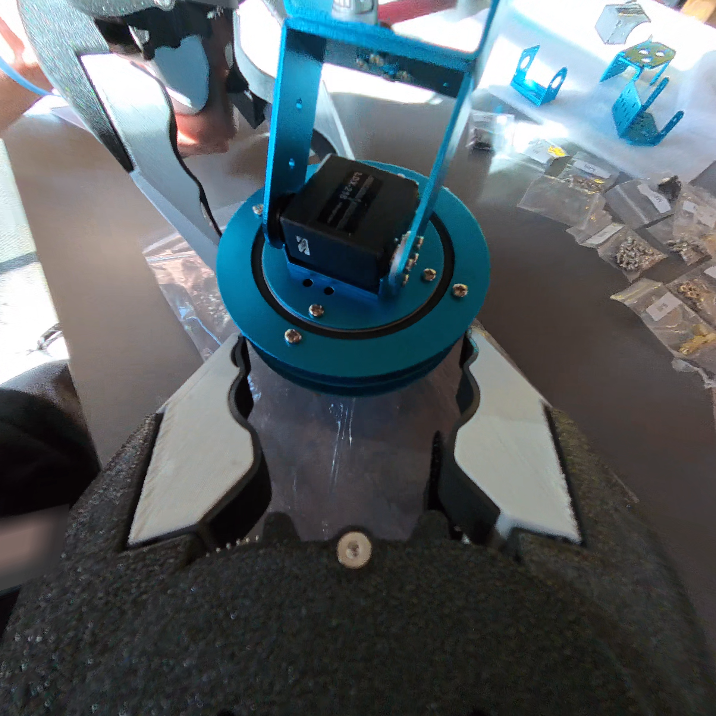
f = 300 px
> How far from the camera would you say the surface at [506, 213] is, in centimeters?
Approximately 24.6 cm.
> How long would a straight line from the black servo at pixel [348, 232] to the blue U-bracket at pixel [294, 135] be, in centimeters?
I get 3.9 cm.
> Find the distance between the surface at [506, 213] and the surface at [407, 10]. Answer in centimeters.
Around 34.8 cm.
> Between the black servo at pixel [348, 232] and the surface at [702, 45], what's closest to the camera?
The black servo at pixel [348, 232] is closest.
